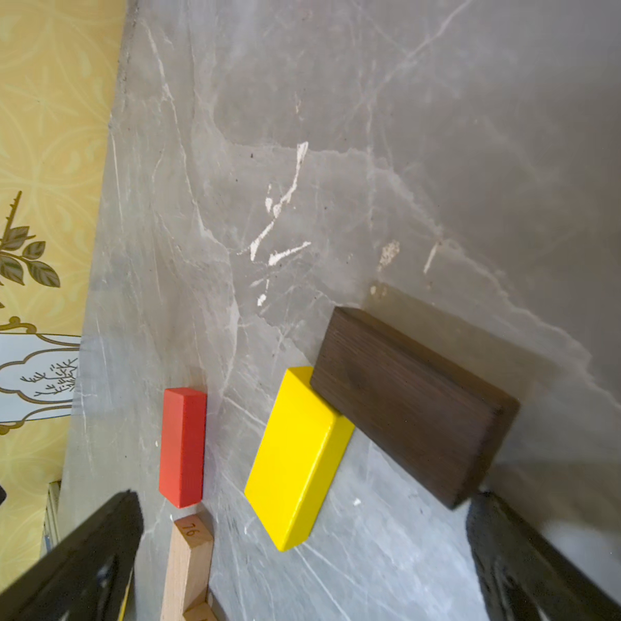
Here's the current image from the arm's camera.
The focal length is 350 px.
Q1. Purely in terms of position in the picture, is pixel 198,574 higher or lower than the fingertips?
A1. Lower.

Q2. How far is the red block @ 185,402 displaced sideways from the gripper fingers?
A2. Left by 6.3 centimetres.

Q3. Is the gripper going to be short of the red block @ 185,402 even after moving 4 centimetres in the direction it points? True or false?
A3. True.

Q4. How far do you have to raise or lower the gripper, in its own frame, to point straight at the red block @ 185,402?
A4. Down by 4.0 centimetres.

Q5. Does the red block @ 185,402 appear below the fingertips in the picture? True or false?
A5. False.

